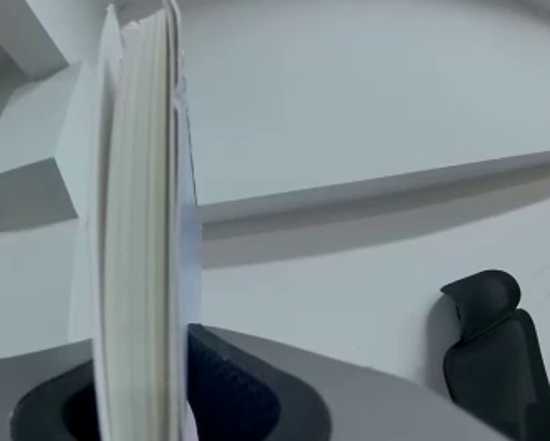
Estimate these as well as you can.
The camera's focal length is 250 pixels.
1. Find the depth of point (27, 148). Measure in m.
0.494 m.
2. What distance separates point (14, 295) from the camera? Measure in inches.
Close to 18.4 in.
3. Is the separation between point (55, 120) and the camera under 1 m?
Yep.
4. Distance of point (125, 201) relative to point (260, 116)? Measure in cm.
About 81.1 cm apart.
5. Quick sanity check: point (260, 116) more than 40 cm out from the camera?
Yep.
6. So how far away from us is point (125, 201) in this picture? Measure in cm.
Around 6.6 cm.
